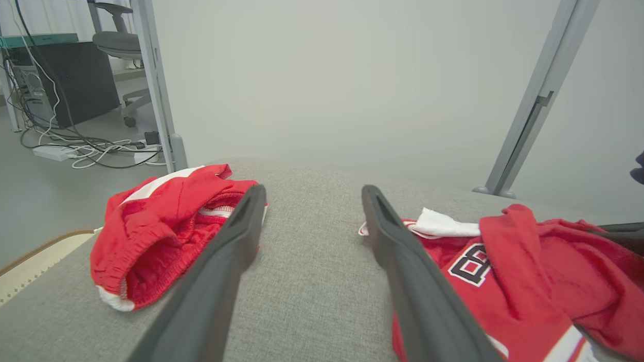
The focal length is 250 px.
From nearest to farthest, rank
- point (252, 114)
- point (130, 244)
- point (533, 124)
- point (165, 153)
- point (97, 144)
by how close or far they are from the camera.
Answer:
point (130, 244) → point (533, 124) → point (252, 114) → point (165, 153) → point (97, 144)

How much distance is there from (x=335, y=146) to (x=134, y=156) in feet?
3.45

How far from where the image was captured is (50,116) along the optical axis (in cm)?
131.8

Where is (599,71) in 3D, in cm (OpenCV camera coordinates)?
(58.7, -23.1, 49.5)

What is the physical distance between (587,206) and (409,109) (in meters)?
0.53

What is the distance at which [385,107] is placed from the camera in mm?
641

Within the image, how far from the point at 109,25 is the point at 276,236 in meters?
2.24

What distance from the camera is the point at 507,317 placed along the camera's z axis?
0.18 m

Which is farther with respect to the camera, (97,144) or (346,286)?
(97,144)

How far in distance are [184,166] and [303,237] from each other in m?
0.79

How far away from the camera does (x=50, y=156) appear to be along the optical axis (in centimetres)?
115.6

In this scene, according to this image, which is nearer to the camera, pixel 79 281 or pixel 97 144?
pixel 79 281

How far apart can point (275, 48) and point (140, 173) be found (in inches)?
34.59

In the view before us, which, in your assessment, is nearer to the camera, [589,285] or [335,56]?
[589,285]

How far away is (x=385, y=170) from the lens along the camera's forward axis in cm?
72.0

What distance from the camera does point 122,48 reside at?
4.533ft

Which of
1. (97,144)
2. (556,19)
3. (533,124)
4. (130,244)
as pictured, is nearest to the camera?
(130,244)

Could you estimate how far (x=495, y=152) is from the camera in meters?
0.63

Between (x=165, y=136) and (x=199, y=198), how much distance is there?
853 millimetres

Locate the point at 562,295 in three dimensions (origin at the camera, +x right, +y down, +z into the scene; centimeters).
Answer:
(19.8, 9.4, 19.9)

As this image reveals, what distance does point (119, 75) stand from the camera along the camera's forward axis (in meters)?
2.28

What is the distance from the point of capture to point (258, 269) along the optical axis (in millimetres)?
239

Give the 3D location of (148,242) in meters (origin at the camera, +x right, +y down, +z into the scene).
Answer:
(-0.134, 0.048, 0.194)
